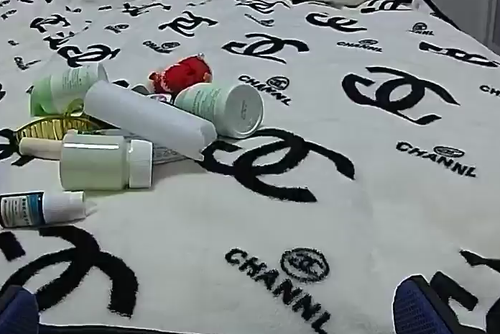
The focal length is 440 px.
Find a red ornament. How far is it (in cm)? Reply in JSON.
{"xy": [194, 69], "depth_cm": 43.9}
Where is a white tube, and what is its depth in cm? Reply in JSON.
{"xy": [158, 122], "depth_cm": 32.5}
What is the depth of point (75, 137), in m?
0.316
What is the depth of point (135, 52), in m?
0.600
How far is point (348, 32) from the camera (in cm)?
60.8
